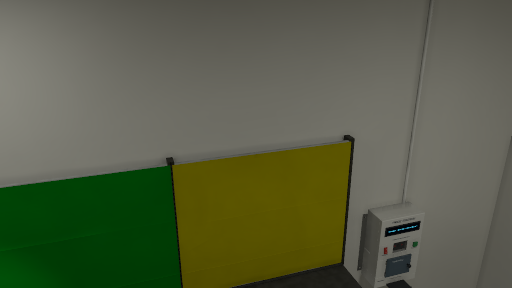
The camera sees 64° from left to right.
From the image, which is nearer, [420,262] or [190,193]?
[190,193]

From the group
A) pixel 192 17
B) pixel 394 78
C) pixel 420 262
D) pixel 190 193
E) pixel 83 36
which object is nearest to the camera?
pixel 83 36

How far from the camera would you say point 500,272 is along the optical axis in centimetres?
267.4

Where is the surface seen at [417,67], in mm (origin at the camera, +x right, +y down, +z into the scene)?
(830, -393, 2089)

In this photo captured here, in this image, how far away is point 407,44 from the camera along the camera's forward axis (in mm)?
2023

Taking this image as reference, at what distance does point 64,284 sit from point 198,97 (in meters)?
1.029

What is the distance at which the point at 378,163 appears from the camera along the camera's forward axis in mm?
2225

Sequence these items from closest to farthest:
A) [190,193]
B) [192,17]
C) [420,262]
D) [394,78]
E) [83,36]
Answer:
[83,36]
[192,17]
[190,193]
[394,78]
[420,262]

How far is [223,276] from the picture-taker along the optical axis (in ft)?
6.825

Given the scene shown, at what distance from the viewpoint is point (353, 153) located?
2.149 m

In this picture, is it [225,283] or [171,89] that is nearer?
[171,89]

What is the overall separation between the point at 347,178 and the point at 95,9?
140.7 cm

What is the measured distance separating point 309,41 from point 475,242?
1874mm

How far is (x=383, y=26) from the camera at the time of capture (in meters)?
1.946

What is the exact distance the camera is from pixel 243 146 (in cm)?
193.2

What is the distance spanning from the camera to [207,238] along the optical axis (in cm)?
197.1

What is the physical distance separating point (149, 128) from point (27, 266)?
78.3 centimetres

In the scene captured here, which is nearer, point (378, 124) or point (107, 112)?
point (107, 112)

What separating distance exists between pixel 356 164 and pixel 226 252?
825 mm

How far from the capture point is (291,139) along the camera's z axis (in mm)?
2001

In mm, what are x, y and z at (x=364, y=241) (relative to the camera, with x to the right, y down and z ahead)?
(638, 573, 2390)

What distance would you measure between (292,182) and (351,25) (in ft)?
2.615

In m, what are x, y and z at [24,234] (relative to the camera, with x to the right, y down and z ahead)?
(-0.959, 0.375, 1.685)
